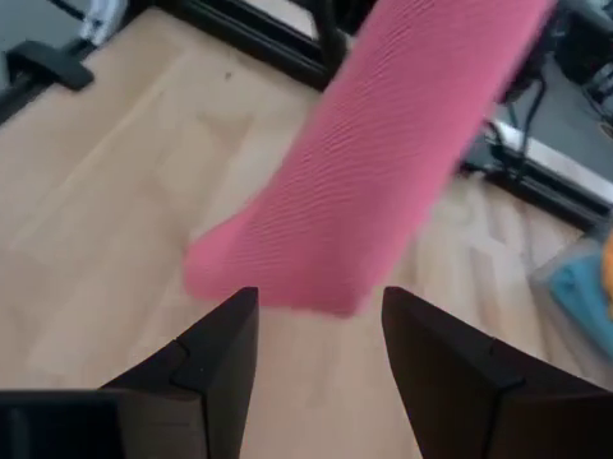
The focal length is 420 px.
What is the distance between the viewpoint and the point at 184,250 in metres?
0.28

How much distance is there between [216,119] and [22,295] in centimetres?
21.7

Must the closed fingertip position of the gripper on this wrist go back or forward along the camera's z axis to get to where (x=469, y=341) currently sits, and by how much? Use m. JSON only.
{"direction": "back", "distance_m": 0.034}

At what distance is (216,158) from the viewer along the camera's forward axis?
0.34 meters

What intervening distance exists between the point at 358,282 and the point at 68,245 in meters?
0.19

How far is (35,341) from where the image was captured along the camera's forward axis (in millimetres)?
208

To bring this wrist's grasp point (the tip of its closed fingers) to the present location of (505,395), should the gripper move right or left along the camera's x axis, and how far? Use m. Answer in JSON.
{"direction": "right", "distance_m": 0.022}

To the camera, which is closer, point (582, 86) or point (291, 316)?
point (291, 316)

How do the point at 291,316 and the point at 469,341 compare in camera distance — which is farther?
the point at 291,316

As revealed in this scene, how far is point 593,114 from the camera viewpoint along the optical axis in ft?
13.06

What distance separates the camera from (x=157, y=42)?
0.40m

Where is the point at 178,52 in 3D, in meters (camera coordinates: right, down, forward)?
(-0.127, -0.174, 0.403)

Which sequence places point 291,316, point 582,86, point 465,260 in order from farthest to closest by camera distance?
point 582,86 > point 465,260 > point 291,316

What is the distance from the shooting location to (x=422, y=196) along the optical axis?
13.4cm

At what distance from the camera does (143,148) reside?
31.4 cm

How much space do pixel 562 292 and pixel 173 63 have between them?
445 millimetres

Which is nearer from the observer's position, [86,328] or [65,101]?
[86,328]

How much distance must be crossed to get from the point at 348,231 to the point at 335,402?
0.543 ft

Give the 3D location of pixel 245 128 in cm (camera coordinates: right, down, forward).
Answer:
(-5.6, -9.3, 38.1)

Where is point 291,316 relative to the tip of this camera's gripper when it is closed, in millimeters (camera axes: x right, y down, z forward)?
(-16, 41, 175)

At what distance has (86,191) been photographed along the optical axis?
27.1 centimetres

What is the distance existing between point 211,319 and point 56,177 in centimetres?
24.1

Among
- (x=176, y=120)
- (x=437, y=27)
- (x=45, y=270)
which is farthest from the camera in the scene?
(x=176, y=120)

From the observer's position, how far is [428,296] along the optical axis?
13.98 inches

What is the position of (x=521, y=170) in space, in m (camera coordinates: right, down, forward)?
(0.273, -0.076, 0.538)

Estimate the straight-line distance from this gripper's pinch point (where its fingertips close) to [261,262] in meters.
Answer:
0.05

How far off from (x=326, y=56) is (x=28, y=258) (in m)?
0.35
